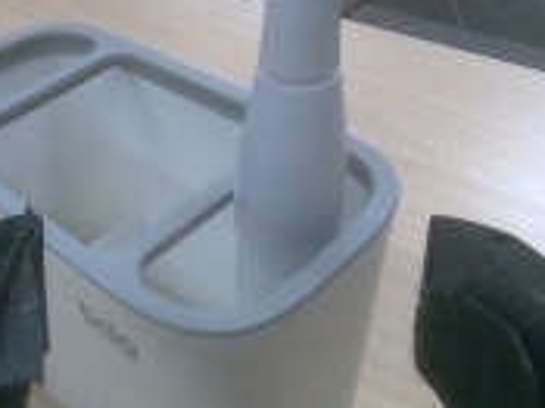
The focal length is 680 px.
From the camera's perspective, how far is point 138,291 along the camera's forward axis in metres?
0.140

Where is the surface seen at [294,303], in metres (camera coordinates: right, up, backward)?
(0.004, -0.020, -0.139)

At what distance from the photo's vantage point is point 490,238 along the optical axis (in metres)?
0.095

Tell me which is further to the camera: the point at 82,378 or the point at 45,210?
the point at 45,210

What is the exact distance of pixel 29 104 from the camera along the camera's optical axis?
20.2 centimetres

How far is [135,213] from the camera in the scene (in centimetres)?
26.3

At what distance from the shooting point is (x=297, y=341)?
0.486ft

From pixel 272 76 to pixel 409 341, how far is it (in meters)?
0.169

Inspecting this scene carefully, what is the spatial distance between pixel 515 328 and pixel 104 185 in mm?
199

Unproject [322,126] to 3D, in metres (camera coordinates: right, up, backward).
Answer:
(0.009, 0.015, -0.138)

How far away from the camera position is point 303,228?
150mm

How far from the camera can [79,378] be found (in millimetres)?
197

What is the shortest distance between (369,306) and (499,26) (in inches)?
68.85

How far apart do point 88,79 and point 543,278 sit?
0.171 metres

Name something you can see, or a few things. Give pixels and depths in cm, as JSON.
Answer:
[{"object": "caddy", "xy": [166, 309], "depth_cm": 13.6}]

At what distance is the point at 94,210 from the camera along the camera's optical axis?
264mm

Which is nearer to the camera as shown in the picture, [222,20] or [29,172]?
[29,172]

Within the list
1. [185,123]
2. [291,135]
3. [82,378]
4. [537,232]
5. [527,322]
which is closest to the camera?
[527,322]
